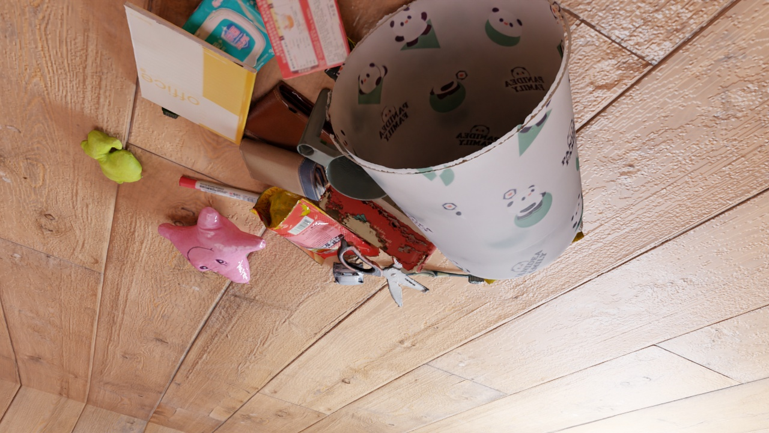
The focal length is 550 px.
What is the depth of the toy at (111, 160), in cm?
85.1
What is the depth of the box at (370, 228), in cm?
75.3
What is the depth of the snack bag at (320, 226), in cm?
89.4
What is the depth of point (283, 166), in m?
0.751
